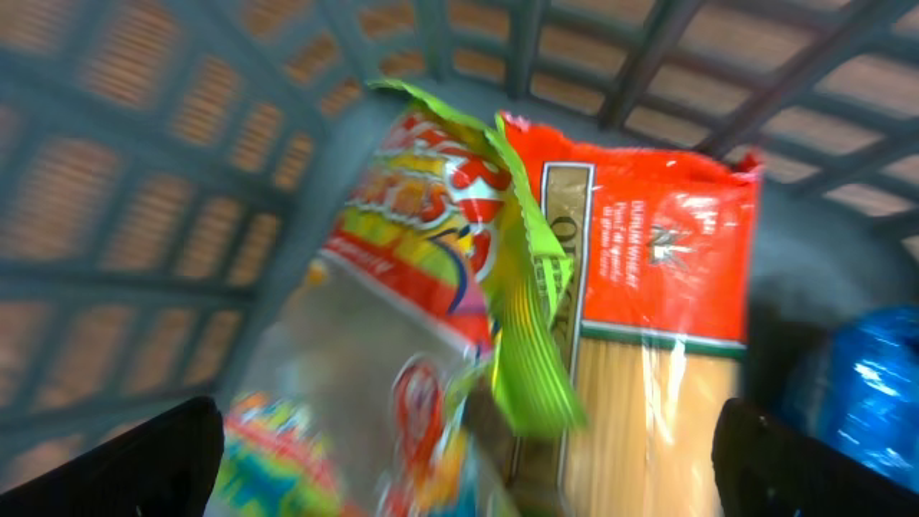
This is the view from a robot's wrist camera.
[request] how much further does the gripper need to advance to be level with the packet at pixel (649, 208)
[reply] Roughly 6.7 centimeters ahead of the tips.
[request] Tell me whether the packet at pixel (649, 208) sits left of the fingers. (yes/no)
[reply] No
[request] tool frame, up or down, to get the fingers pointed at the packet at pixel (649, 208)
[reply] Shift up.
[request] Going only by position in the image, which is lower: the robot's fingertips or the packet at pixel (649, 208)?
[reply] The robot's fingertips are lower in the image.
